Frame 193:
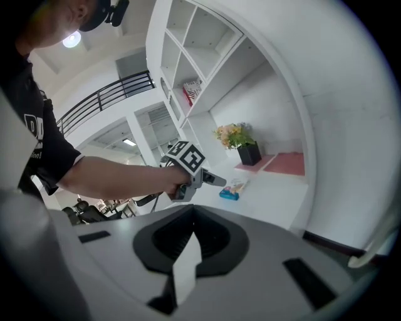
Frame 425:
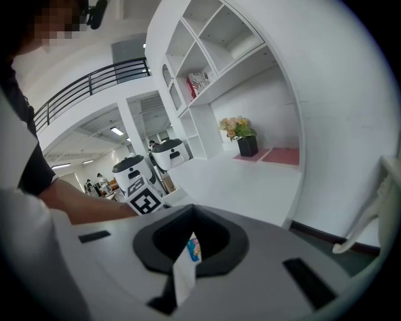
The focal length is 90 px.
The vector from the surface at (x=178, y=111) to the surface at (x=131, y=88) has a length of 1.82 m.
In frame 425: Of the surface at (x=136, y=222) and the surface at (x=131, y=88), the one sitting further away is the surface at (x=131, y=88).
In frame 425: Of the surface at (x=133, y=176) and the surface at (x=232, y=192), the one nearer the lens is the surface at (x=232, y=192).
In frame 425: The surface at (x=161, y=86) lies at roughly 1.58 m from the camera.
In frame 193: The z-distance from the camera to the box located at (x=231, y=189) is 0.39 m.
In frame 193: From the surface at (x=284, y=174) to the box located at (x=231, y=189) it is 0.23 m.
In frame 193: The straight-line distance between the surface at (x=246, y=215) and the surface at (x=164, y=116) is 3.67 m.
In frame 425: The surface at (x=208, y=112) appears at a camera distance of 0.86 m.
